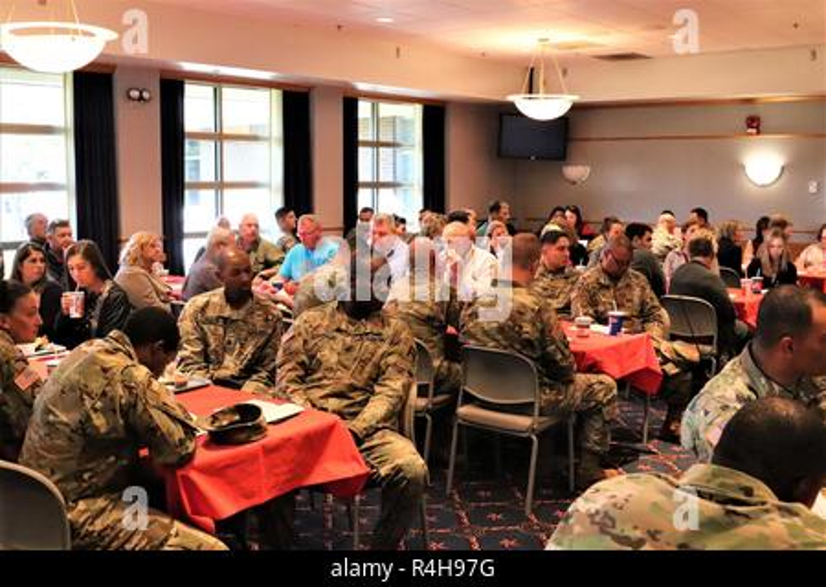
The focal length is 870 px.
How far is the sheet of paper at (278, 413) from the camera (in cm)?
324.7
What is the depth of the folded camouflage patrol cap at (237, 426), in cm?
296.7
